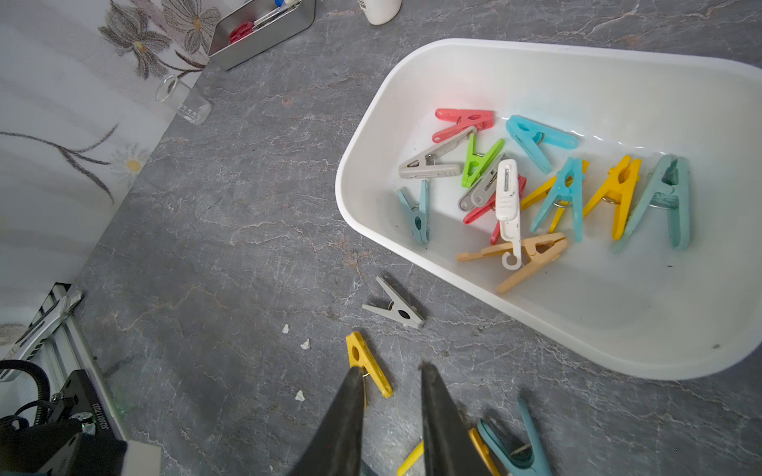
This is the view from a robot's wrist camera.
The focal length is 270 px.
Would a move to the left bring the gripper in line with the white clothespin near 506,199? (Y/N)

N

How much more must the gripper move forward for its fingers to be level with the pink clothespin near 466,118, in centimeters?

about 20.1 centimeters

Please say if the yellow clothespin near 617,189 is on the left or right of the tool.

right

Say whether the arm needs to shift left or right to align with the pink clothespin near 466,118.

right

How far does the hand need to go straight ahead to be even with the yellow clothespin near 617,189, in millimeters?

about 116 millimeters

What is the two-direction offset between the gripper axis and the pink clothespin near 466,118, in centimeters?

7.1 centimeters to the right and 6.4 centimeters up

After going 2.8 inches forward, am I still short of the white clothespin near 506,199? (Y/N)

Y

